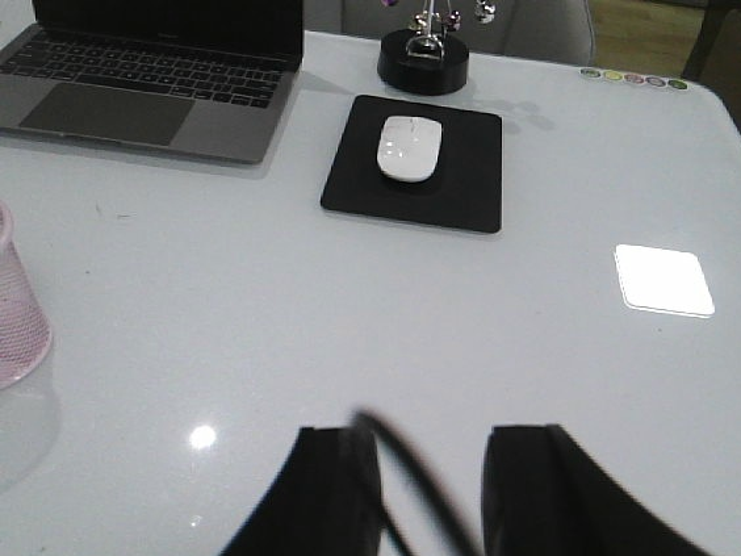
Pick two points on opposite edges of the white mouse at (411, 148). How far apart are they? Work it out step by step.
Real size ≈ 5.7 cm
Edge pixels: (380, 142), (438, 154)
Size in the image = √((438 - 380)² + (154 - 142)²) = 59 px
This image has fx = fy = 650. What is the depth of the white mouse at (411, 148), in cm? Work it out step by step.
Depth = focal length · real size / size in the image = 650 · 5.7 / 59 = 62.8 cm
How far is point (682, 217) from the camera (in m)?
0.623
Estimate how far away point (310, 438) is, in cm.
10.2
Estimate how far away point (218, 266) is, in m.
0.510
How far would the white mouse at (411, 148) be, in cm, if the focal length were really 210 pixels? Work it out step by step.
Depth = focal length · real size / size in the image = 210 · 5.7 / 59 = 20.3 cm
